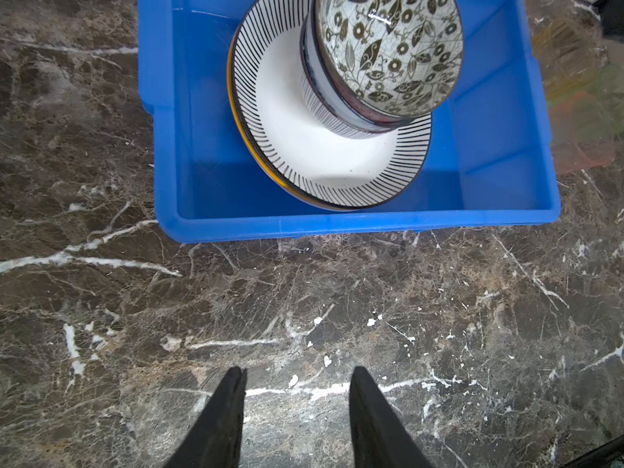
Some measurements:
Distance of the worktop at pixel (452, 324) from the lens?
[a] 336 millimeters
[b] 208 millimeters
a
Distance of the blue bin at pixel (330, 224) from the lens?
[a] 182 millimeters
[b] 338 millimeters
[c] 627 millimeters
a
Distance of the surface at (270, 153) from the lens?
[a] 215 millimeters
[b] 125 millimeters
a
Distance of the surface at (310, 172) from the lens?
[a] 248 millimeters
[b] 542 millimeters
a
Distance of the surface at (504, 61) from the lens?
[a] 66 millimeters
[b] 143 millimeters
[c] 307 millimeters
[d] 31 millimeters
c
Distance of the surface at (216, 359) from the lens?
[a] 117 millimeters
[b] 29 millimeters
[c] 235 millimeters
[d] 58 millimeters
c
